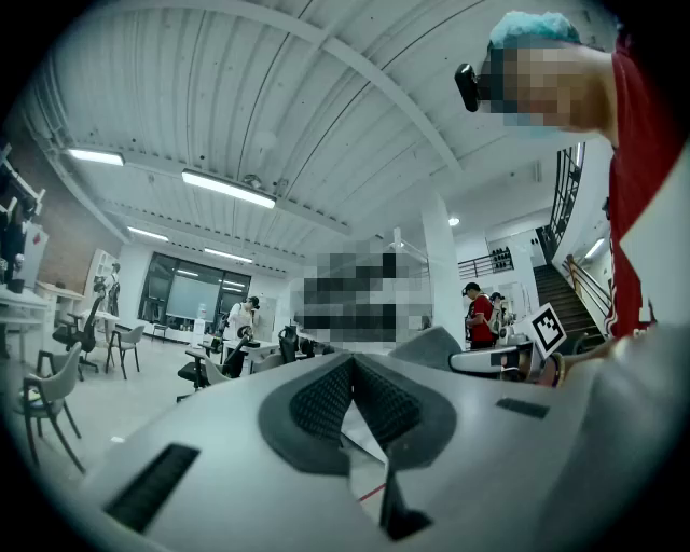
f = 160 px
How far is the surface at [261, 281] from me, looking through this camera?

474.6cm

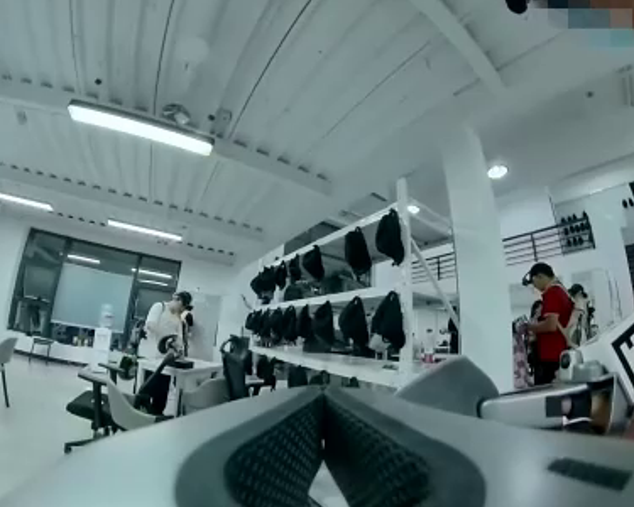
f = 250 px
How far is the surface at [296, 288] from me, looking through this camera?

242.2cm

